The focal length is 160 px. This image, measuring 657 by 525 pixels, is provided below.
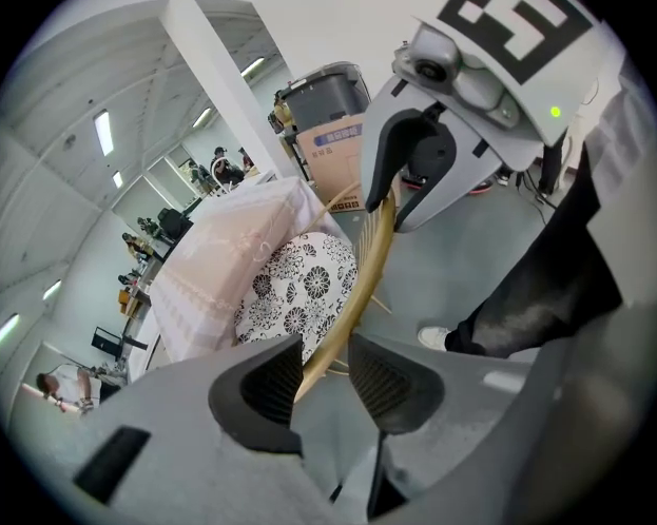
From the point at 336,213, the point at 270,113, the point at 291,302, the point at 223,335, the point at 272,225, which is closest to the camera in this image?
the point at 223,335

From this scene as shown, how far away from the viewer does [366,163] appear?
0.121 meters

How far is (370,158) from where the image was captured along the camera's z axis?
0.116m

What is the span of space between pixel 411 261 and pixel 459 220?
0.469 meters

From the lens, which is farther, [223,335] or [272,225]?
[272,225]

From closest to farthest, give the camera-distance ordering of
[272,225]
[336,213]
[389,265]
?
[272,225], [389,265], [336,213]

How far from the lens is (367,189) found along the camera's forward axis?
0.131 metres

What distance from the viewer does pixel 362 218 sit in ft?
3.928

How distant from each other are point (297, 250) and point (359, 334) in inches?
17.87

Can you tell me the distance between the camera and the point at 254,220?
40.7 centimetres

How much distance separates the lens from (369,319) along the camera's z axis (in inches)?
30.80

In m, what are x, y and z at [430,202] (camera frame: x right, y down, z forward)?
(0.075, -0.043, 0.100)

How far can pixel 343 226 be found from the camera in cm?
123.2

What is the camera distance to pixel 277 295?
1.560 feet

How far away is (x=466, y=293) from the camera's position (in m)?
0.646

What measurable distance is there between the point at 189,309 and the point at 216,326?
0.093 metres

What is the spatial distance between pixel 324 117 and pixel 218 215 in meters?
1.003

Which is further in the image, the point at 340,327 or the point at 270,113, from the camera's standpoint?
the point at 270,113

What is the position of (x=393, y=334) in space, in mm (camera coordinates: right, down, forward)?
(311, 346, 697)

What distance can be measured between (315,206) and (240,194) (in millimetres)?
351

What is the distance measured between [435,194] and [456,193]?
0.015m

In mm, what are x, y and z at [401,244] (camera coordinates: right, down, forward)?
(462, -116, 958)
